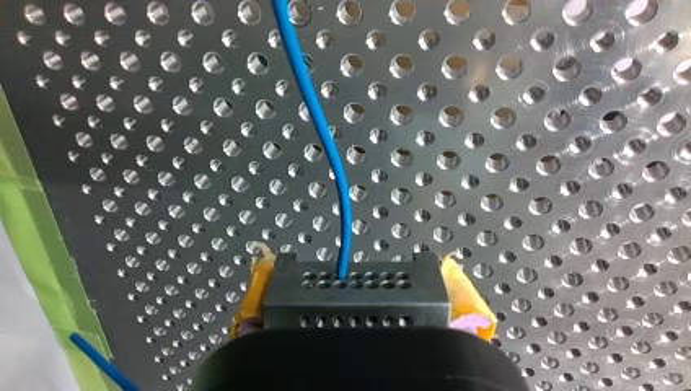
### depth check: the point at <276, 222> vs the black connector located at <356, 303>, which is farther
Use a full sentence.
Looking at the point at <276, 222> and the black connector located at <356, 303>, the one further back is the point at <276, 222>.

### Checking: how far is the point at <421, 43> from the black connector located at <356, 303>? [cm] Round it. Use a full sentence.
Taking depth into account, the point at <421, 43> and the black connector located at <356, 303> are 12 cm apart.

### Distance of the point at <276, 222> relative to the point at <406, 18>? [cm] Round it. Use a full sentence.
The point at <406, 18> and the point at <276, 222> are 12 cm apart.

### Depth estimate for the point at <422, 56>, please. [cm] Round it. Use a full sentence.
The camera depth at the point at <422, 56> is 19 cm.

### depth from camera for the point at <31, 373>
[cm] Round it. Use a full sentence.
The camera is separated from the point at <31, 373> by 41 cm.

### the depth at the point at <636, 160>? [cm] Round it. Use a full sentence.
The camera's distance to the point at <636, 160> comes out to 19 cm.

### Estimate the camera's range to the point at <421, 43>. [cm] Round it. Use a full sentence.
From the viewpoint of this photo, the point at <421, 43> is 19 cm away.

